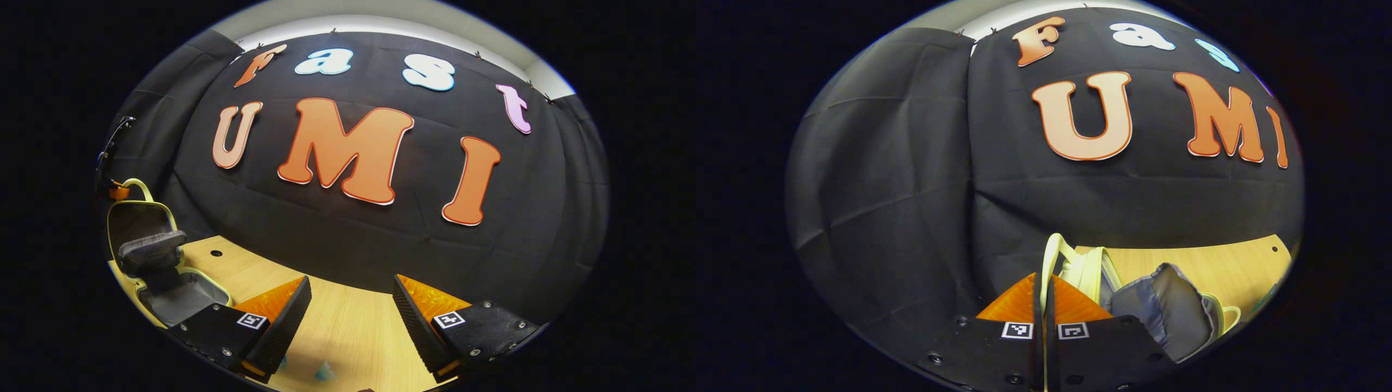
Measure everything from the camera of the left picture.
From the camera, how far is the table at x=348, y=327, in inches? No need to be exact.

15 in

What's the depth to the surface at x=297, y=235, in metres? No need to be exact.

0.54 m

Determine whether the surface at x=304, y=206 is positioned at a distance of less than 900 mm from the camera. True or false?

True

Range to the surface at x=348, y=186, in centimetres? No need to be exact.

48 cm

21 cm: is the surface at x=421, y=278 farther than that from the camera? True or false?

True

